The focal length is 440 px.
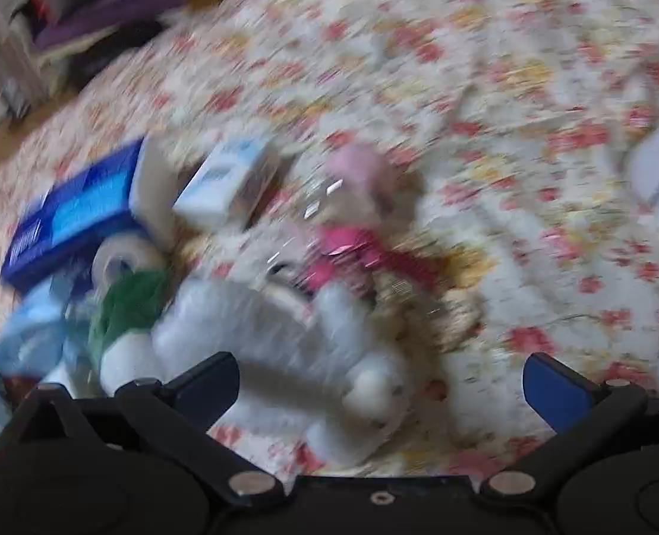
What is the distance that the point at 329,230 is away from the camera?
8.58 inches

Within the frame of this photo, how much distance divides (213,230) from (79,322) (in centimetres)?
11.2

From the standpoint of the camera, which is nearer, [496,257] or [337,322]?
[337,322]

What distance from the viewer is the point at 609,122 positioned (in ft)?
0.872

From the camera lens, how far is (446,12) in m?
0.376

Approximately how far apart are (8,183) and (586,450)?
0.706 metres

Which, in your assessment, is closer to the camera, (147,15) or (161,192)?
(161,192)

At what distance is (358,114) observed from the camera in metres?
0.347

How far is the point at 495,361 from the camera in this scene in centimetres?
19.8

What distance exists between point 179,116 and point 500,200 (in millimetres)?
356

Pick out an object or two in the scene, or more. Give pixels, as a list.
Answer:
- white plush toy (313, 349)

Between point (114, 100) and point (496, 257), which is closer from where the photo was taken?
point (496, 257)

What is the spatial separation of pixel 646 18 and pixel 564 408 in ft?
1.271

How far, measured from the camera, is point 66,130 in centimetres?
54.1

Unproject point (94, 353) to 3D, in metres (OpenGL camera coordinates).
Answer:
(-0.130, -0.048, -0.217)

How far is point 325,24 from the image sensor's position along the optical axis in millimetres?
420

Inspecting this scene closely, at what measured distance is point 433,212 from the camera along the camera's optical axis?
0.850 feet

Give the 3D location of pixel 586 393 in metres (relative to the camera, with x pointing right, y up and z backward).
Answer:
(0.056, -0.029, -0.083)
